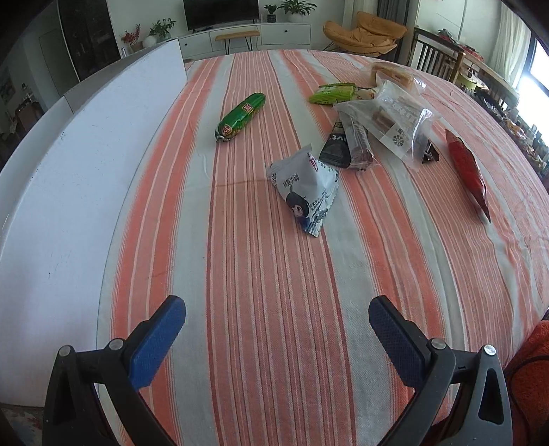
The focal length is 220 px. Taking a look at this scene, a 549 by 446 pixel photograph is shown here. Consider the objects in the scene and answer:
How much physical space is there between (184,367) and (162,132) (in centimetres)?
25.7

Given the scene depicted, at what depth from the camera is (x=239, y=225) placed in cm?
15.7

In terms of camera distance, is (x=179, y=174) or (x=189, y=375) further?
(x=179, y=174)

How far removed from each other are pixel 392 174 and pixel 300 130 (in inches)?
4.17

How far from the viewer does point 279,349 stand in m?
0.111

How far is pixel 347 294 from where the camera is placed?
0.420 ft

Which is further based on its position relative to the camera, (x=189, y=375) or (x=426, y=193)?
(x=426, y=193)

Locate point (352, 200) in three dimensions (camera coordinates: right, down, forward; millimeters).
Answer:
(62, -18, 167)

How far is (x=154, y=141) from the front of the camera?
223 mm

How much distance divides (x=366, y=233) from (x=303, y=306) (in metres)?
0.072

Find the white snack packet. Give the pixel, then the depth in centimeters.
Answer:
[305, 190], 13.9 centimeters

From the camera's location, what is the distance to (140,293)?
12.9 cm

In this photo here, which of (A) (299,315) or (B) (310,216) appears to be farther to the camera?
(B) (310,216)

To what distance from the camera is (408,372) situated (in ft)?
0.182

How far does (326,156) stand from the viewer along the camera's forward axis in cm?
18.9

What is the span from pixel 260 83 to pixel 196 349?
14.01 inches

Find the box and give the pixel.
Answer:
(79, 175)

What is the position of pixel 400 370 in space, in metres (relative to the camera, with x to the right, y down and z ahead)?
(0.051, 0.059, 0.062)

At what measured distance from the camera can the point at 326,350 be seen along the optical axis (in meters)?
0.110
